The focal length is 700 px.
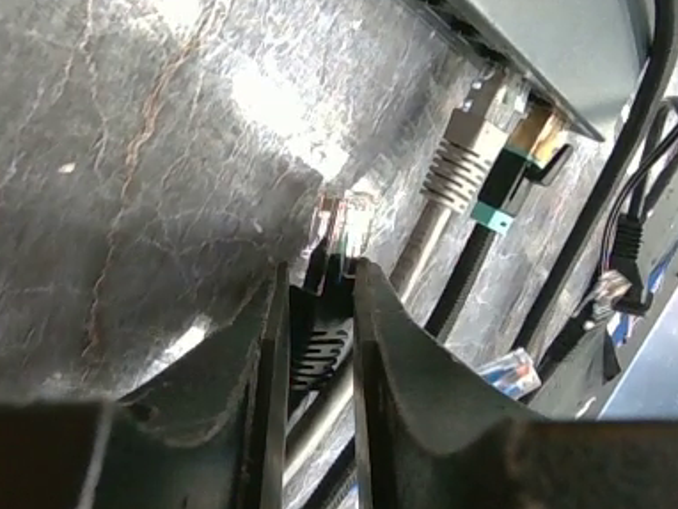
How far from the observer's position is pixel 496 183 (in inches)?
7.31

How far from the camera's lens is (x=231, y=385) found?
0.277ft

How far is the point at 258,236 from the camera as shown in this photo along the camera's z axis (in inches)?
5.66

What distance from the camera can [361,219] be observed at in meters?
0.146

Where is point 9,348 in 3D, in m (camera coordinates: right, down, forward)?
(-0.053, 0.015, 0.113)

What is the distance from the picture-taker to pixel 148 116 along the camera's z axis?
111 mm

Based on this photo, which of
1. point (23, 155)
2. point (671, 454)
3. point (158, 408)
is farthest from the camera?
point (23, 155)

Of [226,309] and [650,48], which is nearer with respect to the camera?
[226,309]

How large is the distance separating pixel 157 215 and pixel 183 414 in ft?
0.184

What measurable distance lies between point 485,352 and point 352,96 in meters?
0.146

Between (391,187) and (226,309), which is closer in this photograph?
(226,309)

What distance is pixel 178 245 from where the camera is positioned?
129 millimetres

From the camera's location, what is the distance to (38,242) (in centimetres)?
10.8

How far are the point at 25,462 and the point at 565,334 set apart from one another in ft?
1.018

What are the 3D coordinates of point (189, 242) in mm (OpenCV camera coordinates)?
(-28, -2, 131)

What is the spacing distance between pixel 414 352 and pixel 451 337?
0.142 meters

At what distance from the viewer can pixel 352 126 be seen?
0.149 meters

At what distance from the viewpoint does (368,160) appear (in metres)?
0.159

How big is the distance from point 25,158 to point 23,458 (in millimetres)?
77

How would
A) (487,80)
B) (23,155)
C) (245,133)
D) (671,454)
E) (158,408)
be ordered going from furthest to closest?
(487,80)
(245,133)
(23,155)
(158,408)
(671,454)

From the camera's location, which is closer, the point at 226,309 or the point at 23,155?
the point at 23,155

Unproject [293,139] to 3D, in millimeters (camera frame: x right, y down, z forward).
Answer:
(-9, -23, 138)
